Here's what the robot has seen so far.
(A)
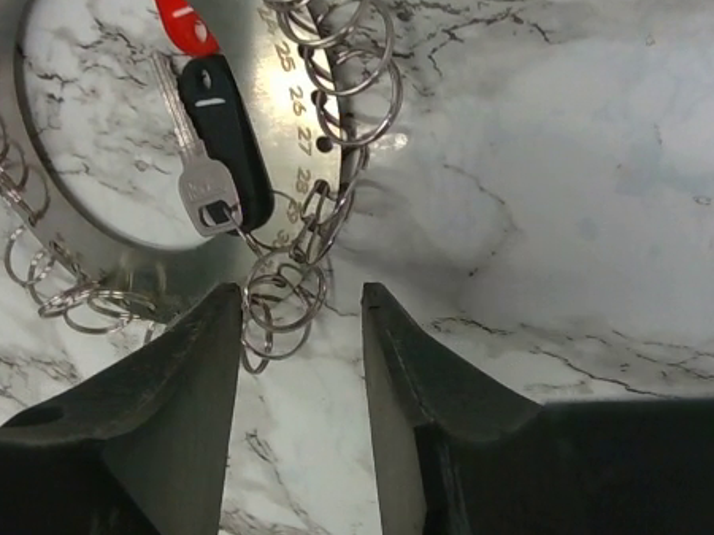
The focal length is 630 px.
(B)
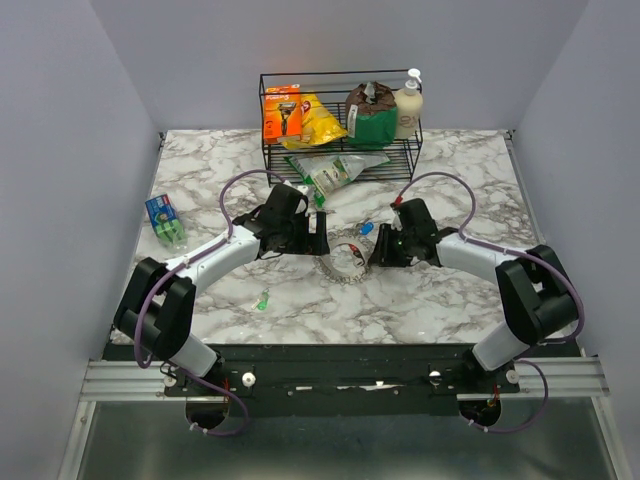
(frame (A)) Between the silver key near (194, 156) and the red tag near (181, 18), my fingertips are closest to the silver key.
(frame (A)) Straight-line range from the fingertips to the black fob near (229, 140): 4.6 cm.
